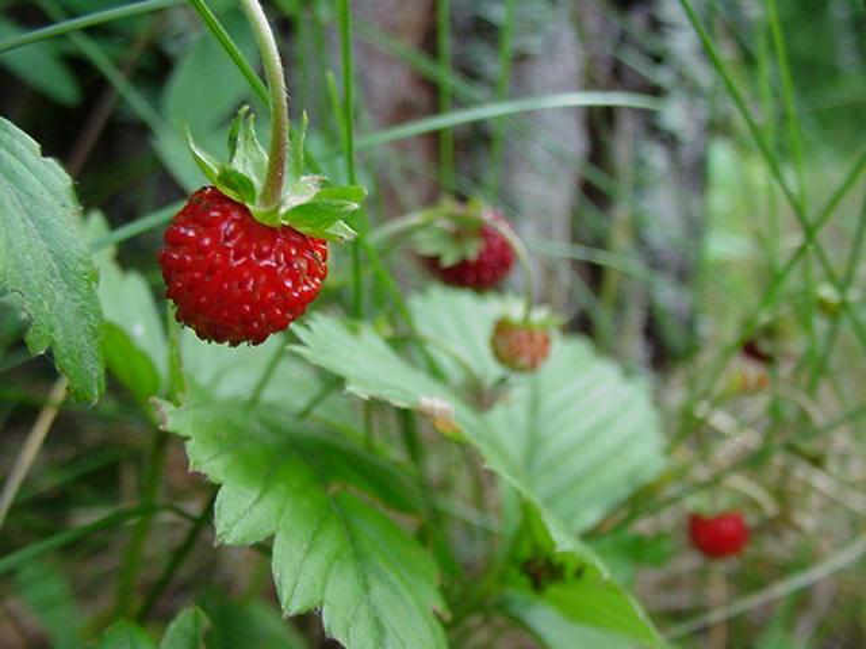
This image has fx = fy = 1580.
Seen from the camera, the red strawberry near (252,241) lies at a depth of 11.3 cm.
Of point (207,212) and the large green leaf near (531,425), the one nearer the lens is point (207,212).
Seen from the camera, of point (272,307) and point (554,404) the further one is point (554,404).
From where the picture was taken, point (318,505) is about 13.0 cm away.
The distance of the red strawberry near (252,241) from the large green leaf near (531,425) is about 7.2 cm.
